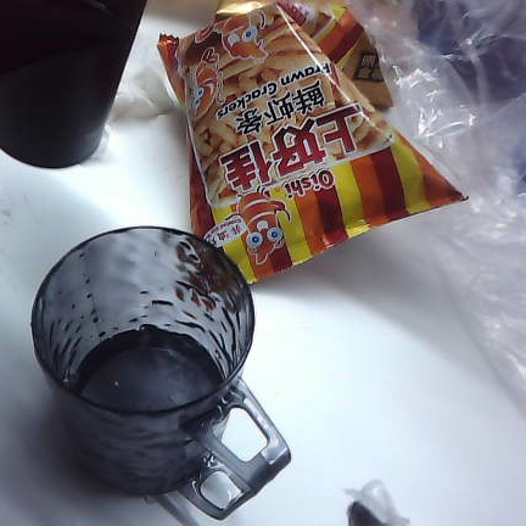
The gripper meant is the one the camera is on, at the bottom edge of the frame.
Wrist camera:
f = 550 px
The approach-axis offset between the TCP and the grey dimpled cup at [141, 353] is 15.7 cm.
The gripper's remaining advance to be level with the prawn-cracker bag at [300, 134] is 23.9 cm.
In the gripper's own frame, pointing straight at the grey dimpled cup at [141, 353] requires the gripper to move down.
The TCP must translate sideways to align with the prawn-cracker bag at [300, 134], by 6.6 cm right.
